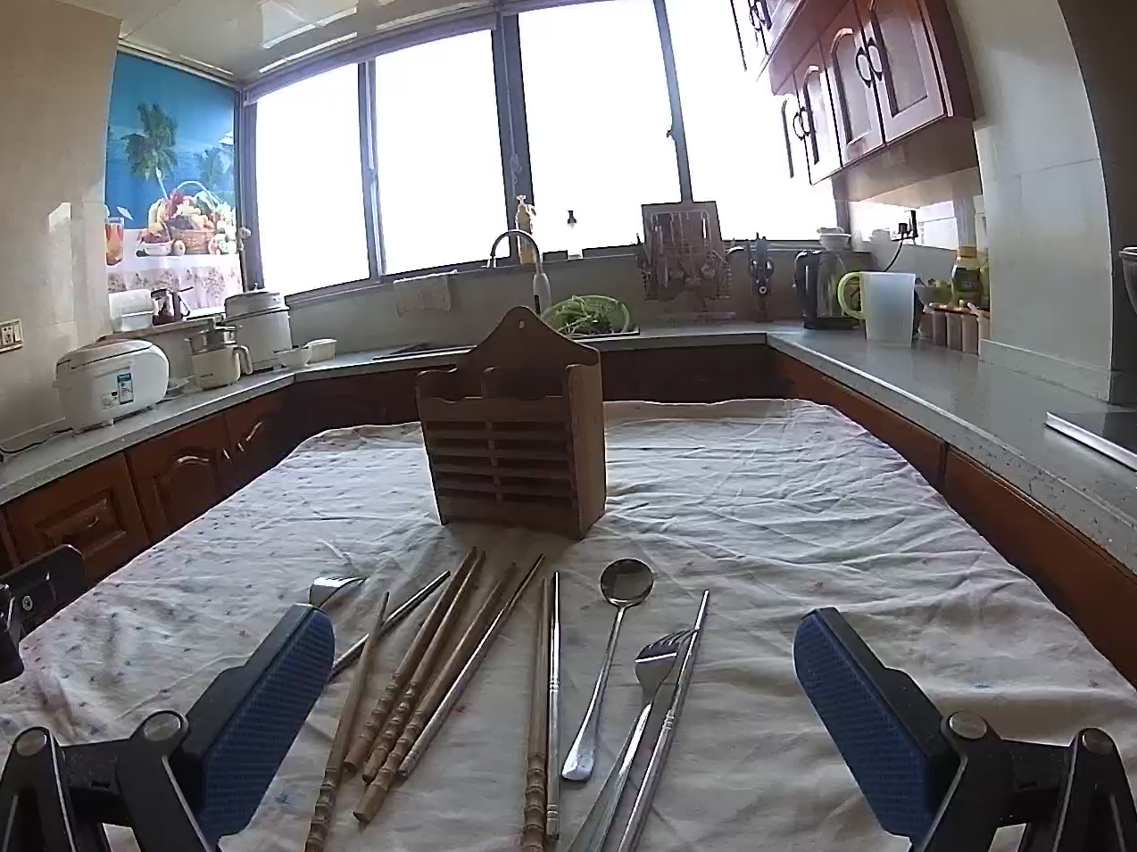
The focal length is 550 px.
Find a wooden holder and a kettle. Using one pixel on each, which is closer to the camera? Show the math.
Wooden holder: pixel (513, 423), depth ≈ 43.6 cm
Kettle: pixel (820, 270), depth ≈ 135.5 cm
Compare the depths: 43.6 < 135.5
Closer to the camera: wooden holder
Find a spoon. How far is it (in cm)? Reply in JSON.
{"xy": [627, 580], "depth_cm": 34.7}
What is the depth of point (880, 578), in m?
0.318
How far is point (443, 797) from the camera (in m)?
0.198
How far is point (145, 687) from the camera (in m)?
0.252
